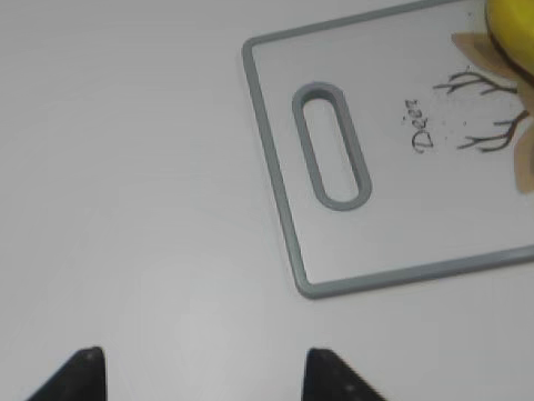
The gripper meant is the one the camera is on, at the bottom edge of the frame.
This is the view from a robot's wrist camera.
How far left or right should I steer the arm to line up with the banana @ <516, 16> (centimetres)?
Right: 21.9 cm.

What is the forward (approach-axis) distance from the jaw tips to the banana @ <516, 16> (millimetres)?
309 mm.

